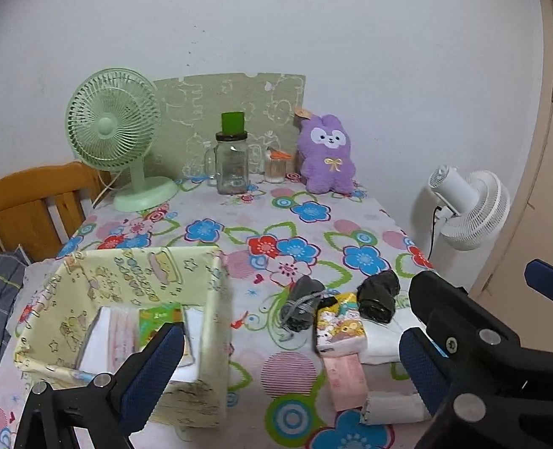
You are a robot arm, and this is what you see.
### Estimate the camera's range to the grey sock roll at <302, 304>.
10.5 inches

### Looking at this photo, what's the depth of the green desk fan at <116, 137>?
16.1 inches

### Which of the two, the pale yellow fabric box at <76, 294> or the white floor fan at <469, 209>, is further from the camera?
the white floor fan

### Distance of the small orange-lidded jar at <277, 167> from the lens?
25.3 inches

